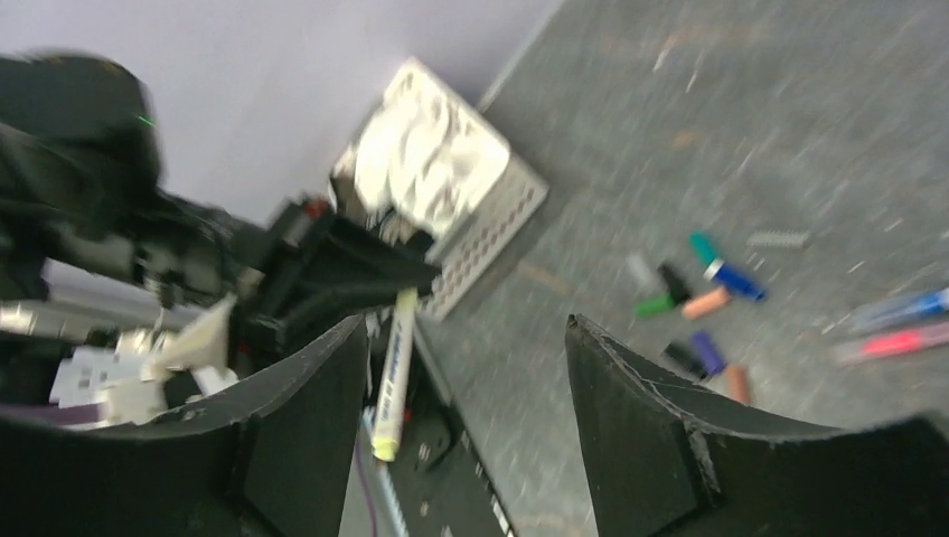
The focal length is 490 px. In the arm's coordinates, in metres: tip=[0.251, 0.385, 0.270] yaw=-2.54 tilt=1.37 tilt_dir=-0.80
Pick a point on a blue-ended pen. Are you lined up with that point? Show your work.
Blue-ended pen: at (723, 273)
Where the gripper would land, going straight down: (724, 411)
Offset right in the image ≈ 0.020 m
Offset up in the image ≈ 0.094 m
Image right, in the arm's axes = (cos(yaw), sin(yaw)) = (cos(-2.54), sin(-2.54)) = (-0.824, -0.566)
Image up, in the arm's axes = (-sin(yaw), cos(yaw)) = (0.566, -0.824)
Move = offset right × image right + offset up × image up = 0.020 × (-0.824, -0.566) + 0.094 × (0.566, -0.824) = (0.037, -0.089) m
Target = tip + move = (0.251, 0.385) + (0.037, -0.089) = (0.288, 0.296) m
Length of the move = √(0.037² + (-0.089)²) = 0.096 m
Lined up (within 0.02 m)? 0.096 ≥ 0.02, so no
